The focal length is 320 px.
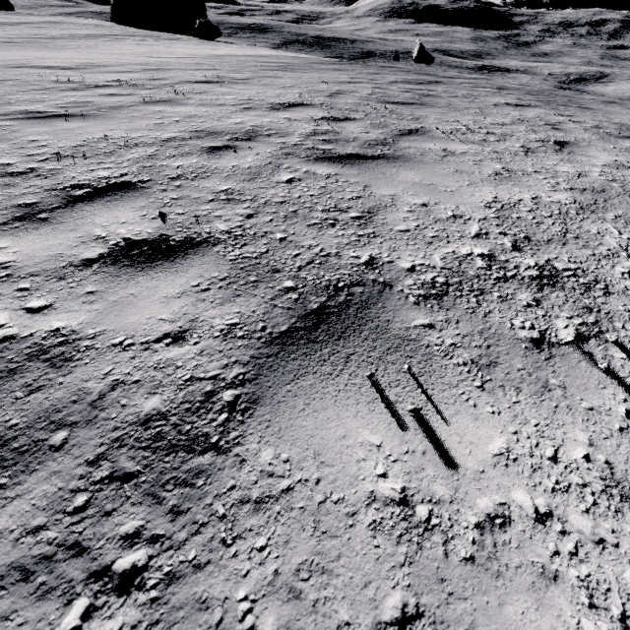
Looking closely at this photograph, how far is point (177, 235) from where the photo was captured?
79.1 inches

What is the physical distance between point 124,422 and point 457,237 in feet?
7.09

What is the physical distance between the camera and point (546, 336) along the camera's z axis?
1.50m

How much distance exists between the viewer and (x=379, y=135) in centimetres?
425

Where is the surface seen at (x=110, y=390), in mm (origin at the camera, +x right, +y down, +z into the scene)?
(-769, 284, 1187)

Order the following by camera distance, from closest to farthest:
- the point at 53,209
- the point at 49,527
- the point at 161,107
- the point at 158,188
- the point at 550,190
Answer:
the point at 49,527 < the point at 53,209 < the point at 158,188 < the point at 550,190 < the point at 161,107

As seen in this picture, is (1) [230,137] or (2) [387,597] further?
(1) [230,137]

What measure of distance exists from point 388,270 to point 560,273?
1.06 m

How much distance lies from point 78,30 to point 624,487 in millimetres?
40415

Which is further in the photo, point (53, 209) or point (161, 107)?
point (161, 107)

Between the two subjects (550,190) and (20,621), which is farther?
(550,190)

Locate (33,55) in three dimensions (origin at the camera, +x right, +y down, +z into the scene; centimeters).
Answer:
(-921, -850, 1032)

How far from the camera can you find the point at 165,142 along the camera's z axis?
3438mm

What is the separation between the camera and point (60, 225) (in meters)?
2.03

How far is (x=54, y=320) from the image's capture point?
1.43 m

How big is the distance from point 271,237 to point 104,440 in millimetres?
1420

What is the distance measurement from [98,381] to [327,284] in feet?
3.65

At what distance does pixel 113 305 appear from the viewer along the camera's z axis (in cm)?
152

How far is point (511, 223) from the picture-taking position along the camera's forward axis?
2359 millimetres

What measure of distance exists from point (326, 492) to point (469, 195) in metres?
2.69

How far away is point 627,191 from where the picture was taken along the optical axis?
3.08m

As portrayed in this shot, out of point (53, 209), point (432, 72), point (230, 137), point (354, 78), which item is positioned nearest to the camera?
point (53, 209)

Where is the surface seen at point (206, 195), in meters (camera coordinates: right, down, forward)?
(-0.85, -0.94, 2.46)
